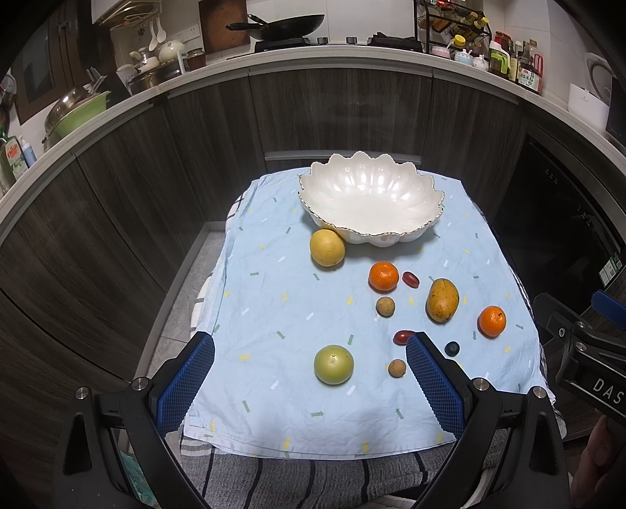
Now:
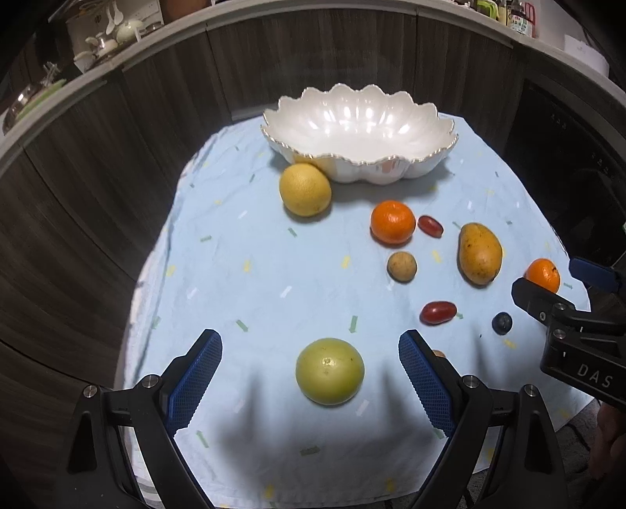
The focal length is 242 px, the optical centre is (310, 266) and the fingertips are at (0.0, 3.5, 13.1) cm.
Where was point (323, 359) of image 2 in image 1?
[331, 354]
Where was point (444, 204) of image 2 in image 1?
[425, 262]
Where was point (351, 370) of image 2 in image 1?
[346, 363]
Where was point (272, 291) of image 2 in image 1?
[301, 314]
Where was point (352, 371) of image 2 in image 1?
[347, 364]
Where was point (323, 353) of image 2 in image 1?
[331, 351]
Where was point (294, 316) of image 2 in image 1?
[314, 331]
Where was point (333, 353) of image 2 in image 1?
[337, 352]
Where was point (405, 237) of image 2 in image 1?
[391, 287]
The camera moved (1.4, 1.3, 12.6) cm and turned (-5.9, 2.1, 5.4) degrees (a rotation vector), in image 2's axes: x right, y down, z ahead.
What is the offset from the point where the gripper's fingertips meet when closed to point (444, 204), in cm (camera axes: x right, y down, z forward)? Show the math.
In image 1: (425, 262)
Lens distortion: too large to triangulate
Depth by eye ≈ 26.2 cm
Right of the camera ≈ 16.7 cm
Down from the camera ≈ -7.8 cm
From the fingertips = (right, down, depth) - fingertips = (16.7, -7.8, 26.2) - (0.0, 3.5, 13.1) = (16.7, -11.3, 13.1) cm
Between the fingers? no
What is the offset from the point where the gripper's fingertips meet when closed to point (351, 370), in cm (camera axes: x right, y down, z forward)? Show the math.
In image 1: (346, 363)
Lens distortion: small
Without the rotation = (346, 363) rotated by (5.9, -2.1, -5.4) degrees = (343, 332)
Shift in y = 332 - 370 = -38 px
Pixels from centre = 332 - 266 = 66 px
Depth = (focal length · move down - pixels from centre · move ahead) / shift = (242 · 1.3 - 66 · 12.6) / (-38) = (314.6 - 831.6) / (-38) = -517 / (-38) = 13.6 cm
Right of the camera ≈ 2.5 cm
Down from the camera ≈ 6.3 cm
From the fingertips = (right, down, depth) - fingertips = (2.5, 6.3, 13.6) - (0.0, 3.5, 13.1) = (2.5, 2.8, 0.5) cm
Between the fingers? no
